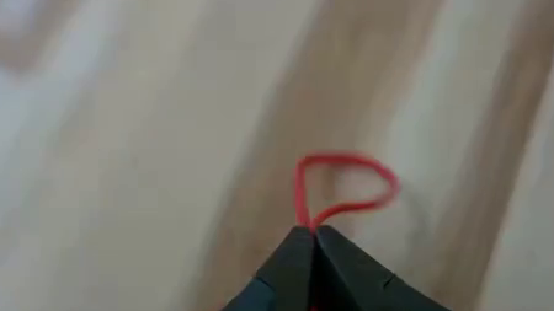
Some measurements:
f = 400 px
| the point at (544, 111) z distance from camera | 13.5 cm. |
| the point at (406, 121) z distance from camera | 13.8 cm. |
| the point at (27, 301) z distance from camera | 13.0 cm. |
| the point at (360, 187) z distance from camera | 13.2 cm. |
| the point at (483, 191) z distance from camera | 12.8 cm. |
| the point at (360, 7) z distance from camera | 15.4 cm. |
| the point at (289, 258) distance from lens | 8.1 cm. |
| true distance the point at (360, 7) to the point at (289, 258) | 11.0 cm. |
